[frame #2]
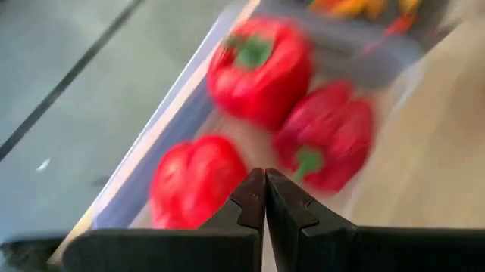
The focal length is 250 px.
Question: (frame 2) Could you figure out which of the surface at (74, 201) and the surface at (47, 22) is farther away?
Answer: the surface at (47, 22)

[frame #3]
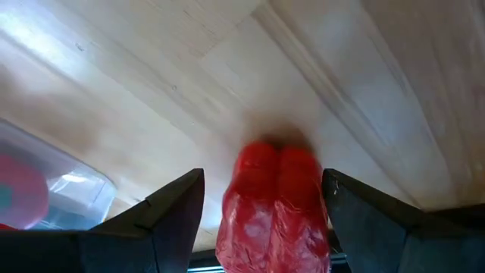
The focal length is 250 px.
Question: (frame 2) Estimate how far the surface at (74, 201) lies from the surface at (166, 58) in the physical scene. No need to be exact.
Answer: about 87 cm

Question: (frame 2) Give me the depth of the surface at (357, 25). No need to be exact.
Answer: about 24 cm

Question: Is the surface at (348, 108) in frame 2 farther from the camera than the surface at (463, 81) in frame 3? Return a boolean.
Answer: true

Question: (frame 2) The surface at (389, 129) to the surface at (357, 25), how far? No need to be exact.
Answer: about 11 cm

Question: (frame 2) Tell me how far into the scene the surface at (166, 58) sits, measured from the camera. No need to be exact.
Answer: about 136 cm

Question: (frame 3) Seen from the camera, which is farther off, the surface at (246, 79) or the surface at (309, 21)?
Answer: the surface at (246, 79)

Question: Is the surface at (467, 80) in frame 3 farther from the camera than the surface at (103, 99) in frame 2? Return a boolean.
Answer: false

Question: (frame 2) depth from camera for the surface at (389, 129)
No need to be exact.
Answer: about 21 cm

